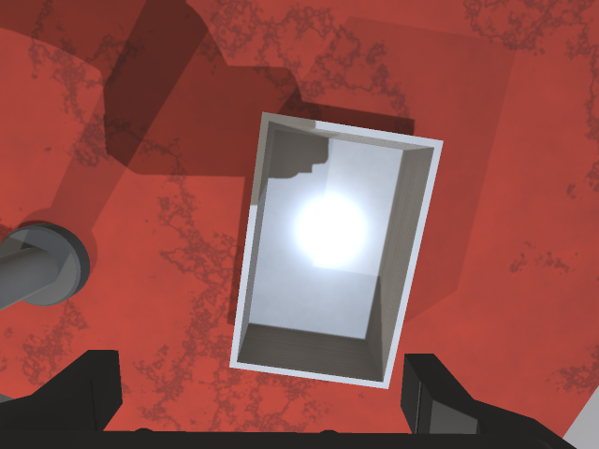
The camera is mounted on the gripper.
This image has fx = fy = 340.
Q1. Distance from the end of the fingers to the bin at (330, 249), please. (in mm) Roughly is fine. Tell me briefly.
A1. Estimated at 270mm.

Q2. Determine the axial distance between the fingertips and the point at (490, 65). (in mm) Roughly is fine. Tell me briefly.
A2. Approx. 267mm.

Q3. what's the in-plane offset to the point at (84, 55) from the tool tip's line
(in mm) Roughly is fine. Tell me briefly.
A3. 202mm left and 178mm up in the gripper's frame.

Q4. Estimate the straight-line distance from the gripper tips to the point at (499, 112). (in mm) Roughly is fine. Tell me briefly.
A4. About 369mm from the point at (499, 112).

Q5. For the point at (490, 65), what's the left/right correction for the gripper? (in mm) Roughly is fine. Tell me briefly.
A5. 211mm right, more or less.

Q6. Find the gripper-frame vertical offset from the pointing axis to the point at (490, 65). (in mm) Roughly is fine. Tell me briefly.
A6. Estimate: 168mm up.

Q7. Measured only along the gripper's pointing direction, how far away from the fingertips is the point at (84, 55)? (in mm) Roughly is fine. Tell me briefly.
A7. The point at (84, 55) is 270mm ahead.

